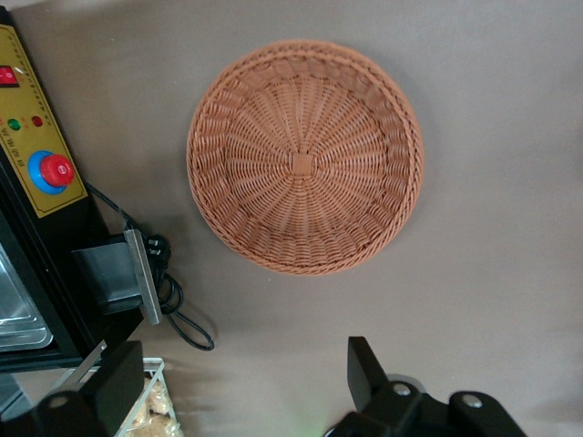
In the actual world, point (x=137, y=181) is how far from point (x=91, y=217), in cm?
9.0 centimetres.
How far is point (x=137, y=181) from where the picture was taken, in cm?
52.6 centimetres.
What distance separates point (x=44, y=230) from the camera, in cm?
44.6 centimetres.
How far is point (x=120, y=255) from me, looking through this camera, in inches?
19.7 inches.
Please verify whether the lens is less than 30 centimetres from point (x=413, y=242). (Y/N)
N.
